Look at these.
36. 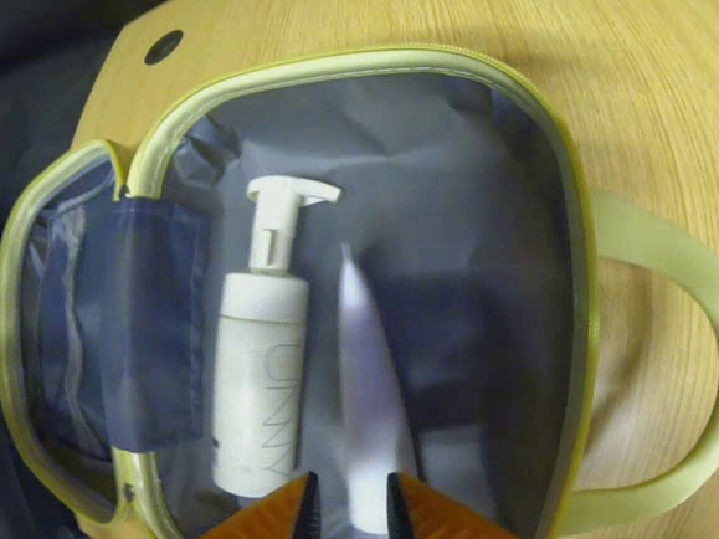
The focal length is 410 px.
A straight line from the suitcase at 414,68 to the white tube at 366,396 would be 16.7 centimeters long.
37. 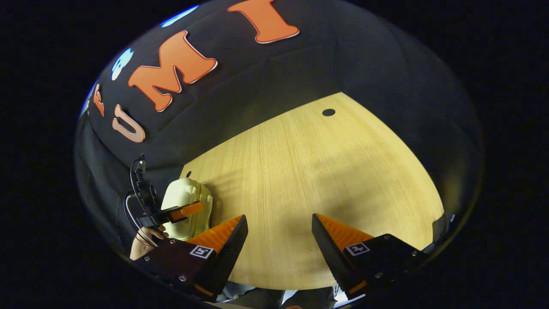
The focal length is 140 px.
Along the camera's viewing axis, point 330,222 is 11.8 centimeters out.
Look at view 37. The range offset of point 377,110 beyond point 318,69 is 10.5 centimeters.
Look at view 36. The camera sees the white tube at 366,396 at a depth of 16.2 centimeters.
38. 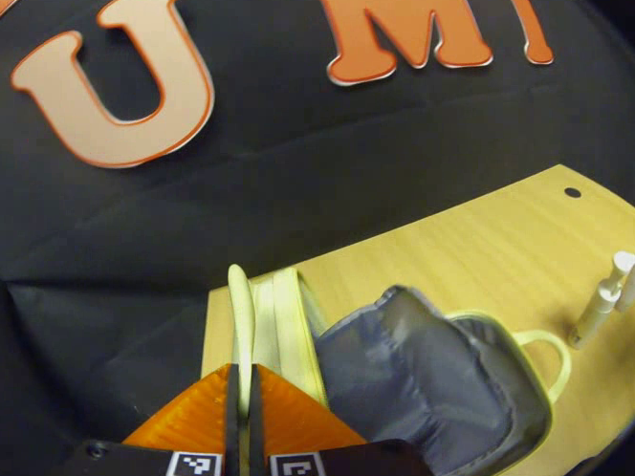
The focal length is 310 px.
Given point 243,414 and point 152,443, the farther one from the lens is point 243,414.
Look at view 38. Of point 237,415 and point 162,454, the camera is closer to point 162,454.
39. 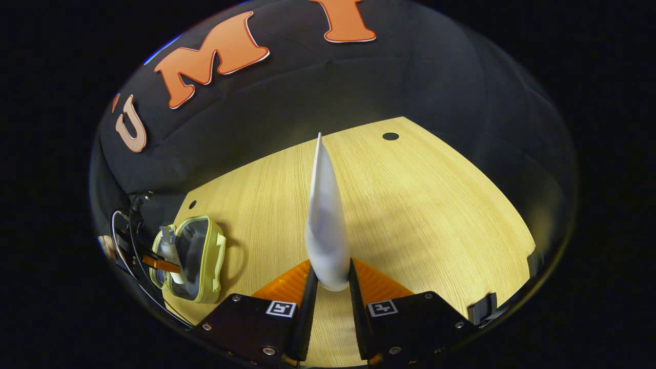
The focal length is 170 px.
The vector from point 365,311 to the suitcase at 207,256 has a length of 36.0 centimeters.
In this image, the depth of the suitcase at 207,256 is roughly 26.0 centimeters.
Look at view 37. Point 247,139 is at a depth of 59.9 centimeters.
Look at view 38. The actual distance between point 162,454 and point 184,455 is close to 0.6 centimeters.
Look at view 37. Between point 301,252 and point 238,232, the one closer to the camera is point 238,232.
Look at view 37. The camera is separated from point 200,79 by 36.2 centimeters.
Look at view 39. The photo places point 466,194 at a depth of 26.4 centimeters.
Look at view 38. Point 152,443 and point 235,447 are 2.5 centimeters apart.
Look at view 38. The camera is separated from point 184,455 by 5.4 centimeters.
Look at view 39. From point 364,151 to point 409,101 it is 34.1 centimeters.
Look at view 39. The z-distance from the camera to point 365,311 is 6.6 centimeters.
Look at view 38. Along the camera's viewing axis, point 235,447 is 6.7 centimeters out.
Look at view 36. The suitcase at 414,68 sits 15.8 centimeters from the camera.
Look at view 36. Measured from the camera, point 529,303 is 16.7 centimeters away.
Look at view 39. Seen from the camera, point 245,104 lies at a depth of 37.4 centimeters.
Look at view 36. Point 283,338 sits 18.1 centimeters from the camera.
